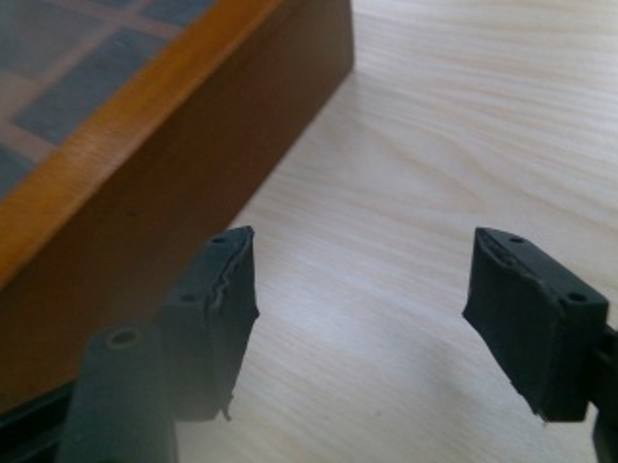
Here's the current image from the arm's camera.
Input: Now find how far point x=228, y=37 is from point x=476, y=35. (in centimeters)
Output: roughly 13.7 cm
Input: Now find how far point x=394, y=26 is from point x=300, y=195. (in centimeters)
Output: roughly 12.0 cm
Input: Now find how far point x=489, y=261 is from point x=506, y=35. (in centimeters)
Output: roughly 17.1 cm
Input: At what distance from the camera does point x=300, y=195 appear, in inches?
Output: The depth is 6.9 in.
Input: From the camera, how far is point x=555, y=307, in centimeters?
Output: 6.8 cm.
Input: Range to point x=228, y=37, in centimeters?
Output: It's 14.1 cm away.
